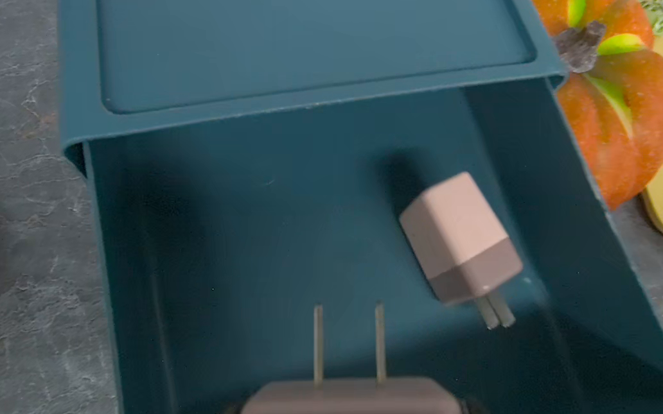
### How much farther than the point at x=201, y=379 is the point at x=29, y=67 from the camera?
0.196m

### What is the Euclidean distance between the point at x=233, y=52 and the point at x=200, y=87?
0.018m

### Range to the point at x=414, y=313?
0.198m

### Say which is more distant from the camera: the point at x=233, y=52 or the point at x=405, y=285.
The point at x=405, y=285

### The dark teal drawer seen at x=611, y=265 and the point at x=405, y=285: distance?
0.086m

### How far does the dark teal drawer seen at x=611, y=265 lie from the point of view of this shot?
0.174m

### Is it the point at x=200, y=87 or the point at x=651, y=361 that's farther from the camera?
The point at x=651, y=361

